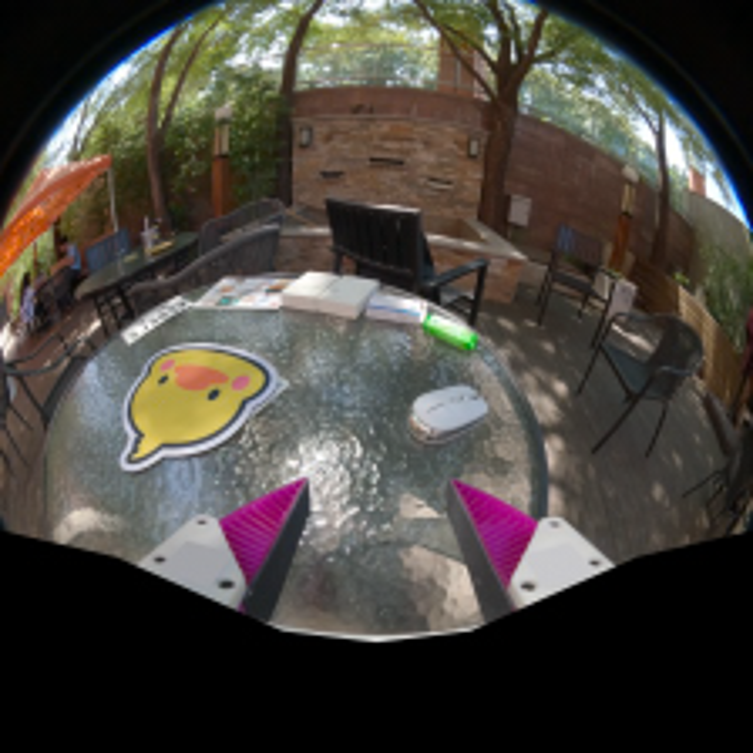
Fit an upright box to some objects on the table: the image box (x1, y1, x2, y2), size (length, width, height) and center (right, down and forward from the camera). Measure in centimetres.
- white computer mouse: [410, 387, 487, 444]; [9.6, 5.6, 2.1]; [8.4, 4.2, 32.9] cm

